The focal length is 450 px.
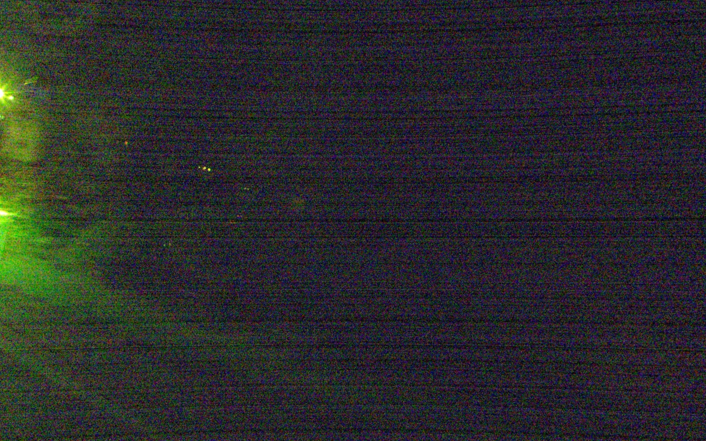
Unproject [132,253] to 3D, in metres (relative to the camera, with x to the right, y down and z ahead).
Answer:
(-4.47, 0.64, 8.98)

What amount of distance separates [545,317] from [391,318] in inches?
69.7

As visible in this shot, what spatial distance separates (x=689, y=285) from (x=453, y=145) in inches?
127

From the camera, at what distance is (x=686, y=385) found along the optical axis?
188 inches

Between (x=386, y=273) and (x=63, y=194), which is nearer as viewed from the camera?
(x=386, y=273)

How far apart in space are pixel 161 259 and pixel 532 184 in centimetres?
652

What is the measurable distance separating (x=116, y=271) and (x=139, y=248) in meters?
0.68

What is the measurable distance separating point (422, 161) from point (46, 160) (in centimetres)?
1097

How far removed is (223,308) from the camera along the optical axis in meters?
8.01

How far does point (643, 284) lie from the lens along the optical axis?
389 centimetres

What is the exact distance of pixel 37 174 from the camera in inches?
533

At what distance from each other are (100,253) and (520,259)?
7.77 meters

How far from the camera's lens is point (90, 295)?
260 inches

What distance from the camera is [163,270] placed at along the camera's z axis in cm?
857

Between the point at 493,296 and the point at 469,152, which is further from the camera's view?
the point at 469,152

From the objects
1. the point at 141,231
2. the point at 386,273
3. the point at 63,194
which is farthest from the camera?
the point at 63,194

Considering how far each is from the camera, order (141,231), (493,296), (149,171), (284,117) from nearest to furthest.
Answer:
(284,117), (493,296), (141,231), (149,171)

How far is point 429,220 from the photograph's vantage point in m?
7.22

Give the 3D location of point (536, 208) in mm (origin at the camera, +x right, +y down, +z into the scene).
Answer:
(2151, -124, 5285)

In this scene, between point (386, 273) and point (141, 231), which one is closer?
point (386, 273)

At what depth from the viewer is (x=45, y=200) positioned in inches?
430

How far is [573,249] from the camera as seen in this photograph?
445 centimetres

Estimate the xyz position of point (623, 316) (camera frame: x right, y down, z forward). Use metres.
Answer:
(2.42, 0.83, 3.99)
